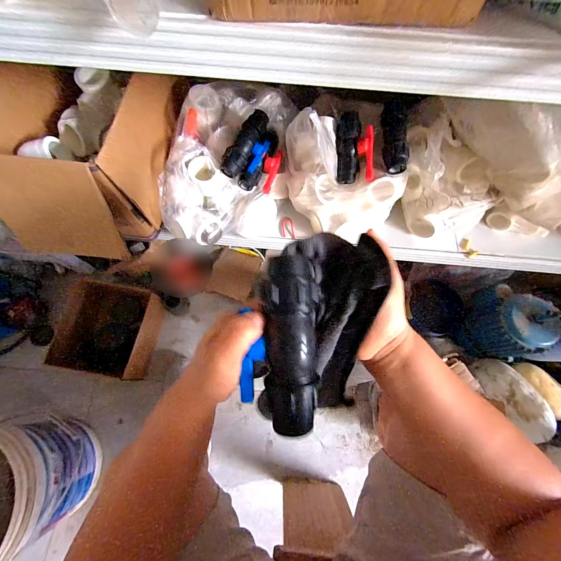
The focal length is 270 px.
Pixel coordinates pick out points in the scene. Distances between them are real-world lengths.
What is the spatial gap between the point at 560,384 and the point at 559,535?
0.76 m

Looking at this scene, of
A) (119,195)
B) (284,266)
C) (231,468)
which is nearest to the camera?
(284,266)

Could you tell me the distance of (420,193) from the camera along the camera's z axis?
573 mm

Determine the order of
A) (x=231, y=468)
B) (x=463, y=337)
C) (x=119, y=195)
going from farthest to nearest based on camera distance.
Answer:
(x=463, y=337), (x=231, y=468), (x=119, y=195)

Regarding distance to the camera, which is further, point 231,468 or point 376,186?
point 231,468

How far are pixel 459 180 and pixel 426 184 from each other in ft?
0.31

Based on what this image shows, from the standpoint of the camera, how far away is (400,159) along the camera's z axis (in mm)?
529

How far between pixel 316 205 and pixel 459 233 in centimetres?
37.1

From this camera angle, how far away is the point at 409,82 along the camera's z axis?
0.29 m

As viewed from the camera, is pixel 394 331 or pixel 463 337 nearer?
pixel 394 331

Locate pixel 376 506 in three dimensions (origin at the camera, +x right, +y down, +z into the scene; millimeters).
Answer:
(121, 286, 337)

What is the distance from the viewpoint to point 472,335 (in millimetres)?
736

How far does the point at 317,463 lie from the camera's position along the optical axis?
697 millimetres

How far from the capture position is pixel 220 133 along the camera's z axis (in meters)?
0.56

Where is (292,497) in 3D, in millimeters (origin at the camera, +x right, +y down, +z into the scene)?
(28, 484, 597)

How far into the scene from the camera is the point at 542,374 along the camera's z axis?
739mm

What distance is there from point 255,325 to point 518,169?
1.929 feet

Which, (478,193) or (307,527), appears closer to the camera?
(307,527)

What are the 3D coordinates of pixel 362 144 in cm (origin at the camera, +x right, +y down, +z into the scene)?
(16.3, -27.1, 53.3)

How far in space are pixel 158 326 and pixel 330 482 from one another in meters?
0.61

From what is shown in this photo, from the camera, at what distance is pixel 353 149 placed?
54.3 centimetres

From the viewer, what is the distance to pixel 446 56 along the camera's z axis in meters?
0.27

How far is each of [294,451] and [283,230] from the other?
0.57 meters
